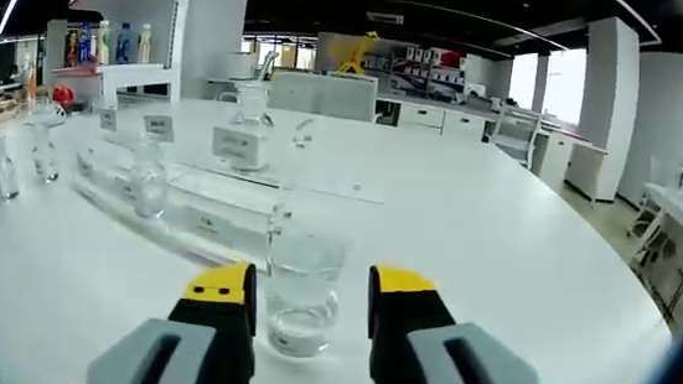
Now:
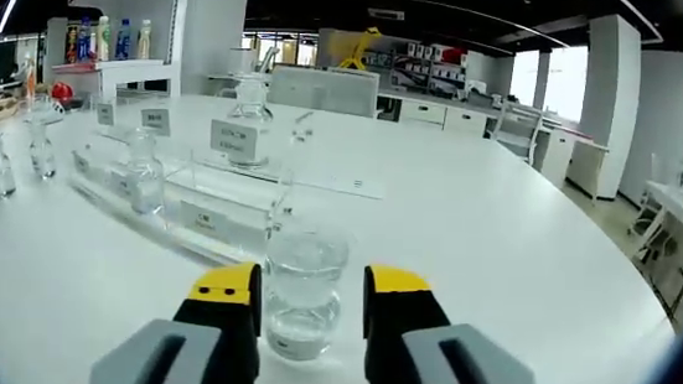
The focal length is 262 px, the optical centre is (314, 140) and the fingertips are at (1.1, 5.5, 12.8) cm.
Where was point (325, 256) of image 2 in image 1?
[324, 257]
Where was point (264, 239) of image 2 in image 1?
[266, 243]
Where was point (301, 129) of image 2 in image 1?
[301, 136]
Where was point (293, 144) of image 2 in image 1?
[293, 150]
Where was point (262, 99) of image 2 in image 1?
[263, 107]
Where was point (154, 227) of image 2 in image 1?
[157, 230]
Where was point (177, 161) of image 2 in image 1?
[181, 167]
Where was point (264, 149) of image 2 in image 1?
[265, 155]
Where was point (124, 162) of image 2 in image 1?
[128, 167]
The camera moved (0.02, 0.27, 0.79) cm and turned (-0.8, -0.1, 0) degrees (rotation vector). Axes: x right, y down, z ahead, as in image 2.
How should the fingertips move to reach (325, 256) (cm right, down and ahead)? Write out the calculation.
Match in image 1: (324, 257)
Lens distortion: small
With the camera's turn undone = (324, 257) rotated by (0.8, 0.1, 0) degrees = (324, 253)
Parallax in y = 253 - 256 = -3 px, too small to triangulate
Estimated depth ≈ 9.9 cm
Right of the camera ≈ 0.4 cm
Down from the camera ≈ 4.7 cm
From the fingertips = (right, down, depth) - fingertips = (0.4, 4.7, 9.9) - (1.1, 5.5, 12.8) = (-0.7, -0.8, -2.9) cm
Would the fingertips close on that exact spot? maybe
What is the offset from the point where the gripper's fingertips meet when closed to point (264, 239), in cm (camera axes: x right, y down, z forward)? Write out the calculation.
Match in image 1: (266, 243)
Lens distortion: small
With the camera's turn undone = (266, 243) rotated by (0.8, 0.1, 0) degrees = (267, 239)
Parallax in x = 267 - 264 = 3 px, too small to triangulate
Estimated depth ≈ 20.1 cm
Right of the camera ≈ -4.1 cm
Down from the camera ≈ 8.1 cm
From the fingertips = (right, down, depth) - fingertips = (-4.1, 8.1, 20.1) - (1.1, 5.5, 12.8) = (-5.2, 2.6, 7.3) cm
Would the fingertips close on that exact spot? no
